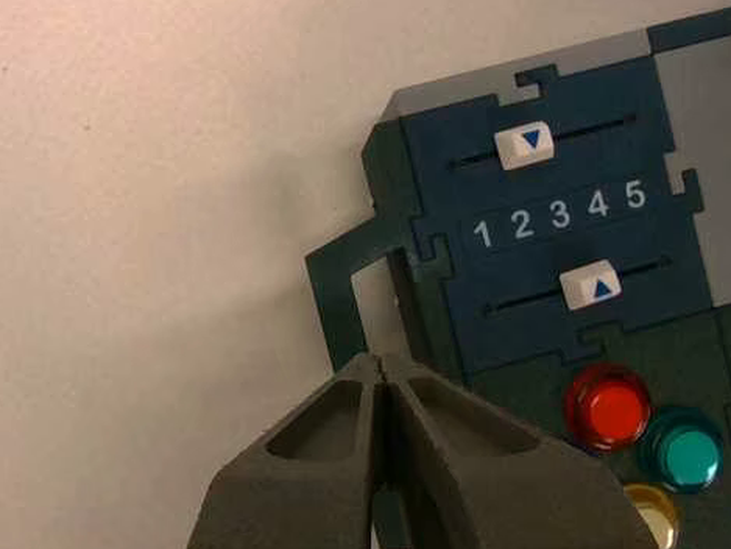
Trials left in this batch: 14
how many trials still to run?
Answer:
14 trials
From where this photo was taken, how far away is the bottom slider @ (591, 286)? A rough figure will do. Spell it out.
Answer:
two hundred forty-three millimetres
how far away is the top slider @ (526, 142) from the camera in this shot
A rough figure will do. Spell it out.
Answer:
two hundred forty-four millimetres
How far does the surface at (658, 80) lie from the point of view of this shot? A rough figure will do. Spell it out.
Answer:
two hundred fifty-seven millimetres
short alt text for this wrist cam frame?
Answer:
Gripper over a panel with sliders and buttons
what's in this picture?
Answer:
A dark gripper is in front of a blue and green panel with two white sliders, the numbers 1 to 5 and red, green and yellow round buttons, all on a pale surface.
Estimate how far from the lens the surface at (190, 220) is. A rough figure will do. Spell it out.
Answer:
three hundred thirty millimetres
